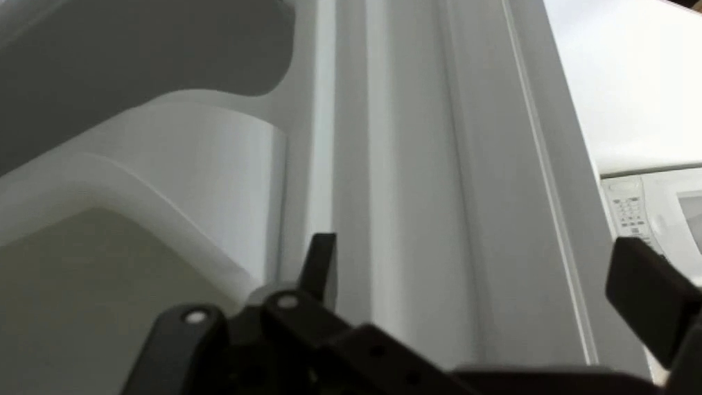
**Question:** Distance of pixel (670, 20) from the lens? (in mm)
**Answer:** The depth is 849mm.

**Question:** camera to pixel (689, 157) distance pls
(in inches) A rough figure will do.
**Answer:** 47in from the camera.

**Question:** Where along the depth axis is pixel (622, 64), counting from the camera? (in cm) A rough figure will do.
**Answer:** 93cm.

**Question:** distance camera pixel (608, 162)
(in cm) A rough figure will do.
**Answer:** Around 121cm.

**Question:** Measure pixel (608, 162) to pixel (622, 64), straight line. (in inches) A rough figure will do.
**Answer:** Straight line: 14in.

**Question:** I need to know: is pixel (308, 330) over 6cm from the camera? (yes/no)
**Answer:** Yes

